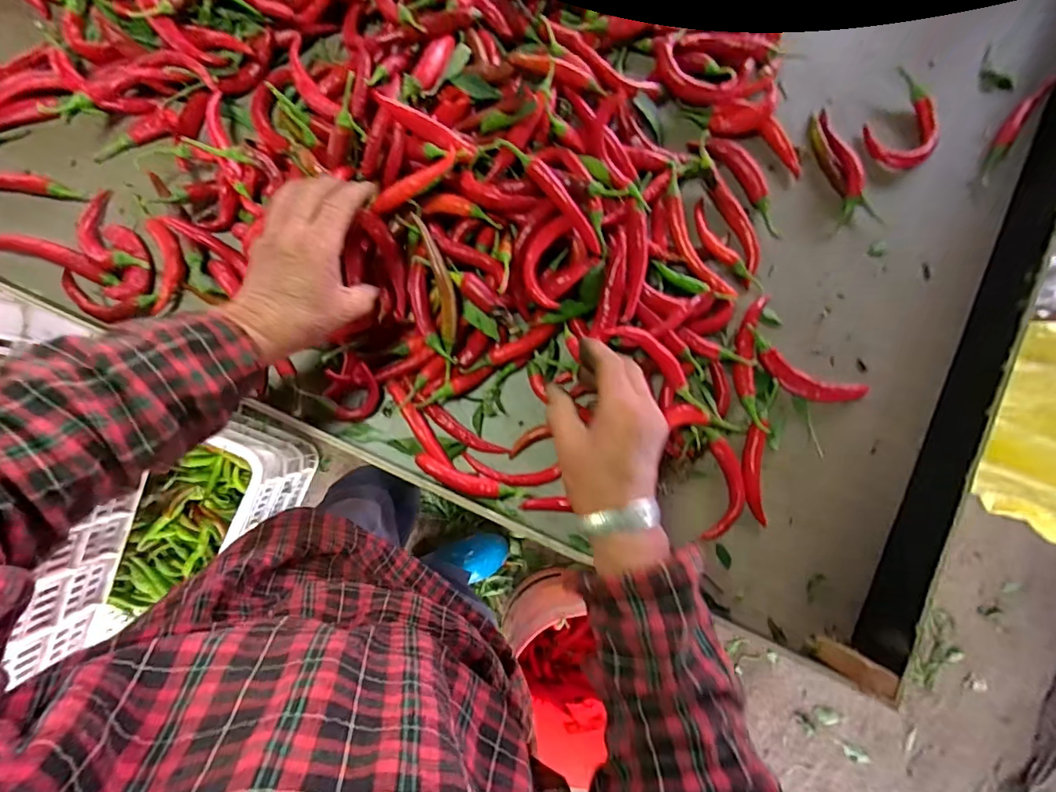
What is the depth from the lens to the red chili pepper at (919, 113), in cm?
56.5
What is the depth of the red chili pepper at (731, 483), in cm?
50.3
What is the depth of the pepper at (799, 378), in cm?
52.0
